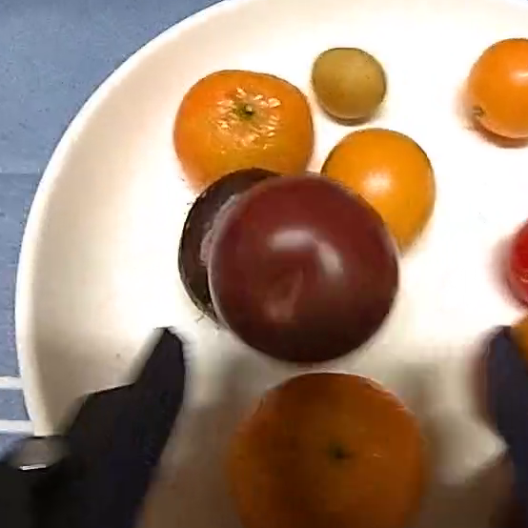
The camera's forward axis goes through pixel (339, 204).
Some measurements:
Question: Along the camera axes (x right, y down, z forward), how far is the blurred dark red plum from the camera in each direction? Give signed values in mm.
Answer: (-6, 14, 111)

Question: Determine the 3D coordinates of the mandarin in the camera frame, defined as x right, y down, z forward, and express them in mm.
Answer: (-1, 54, 108)

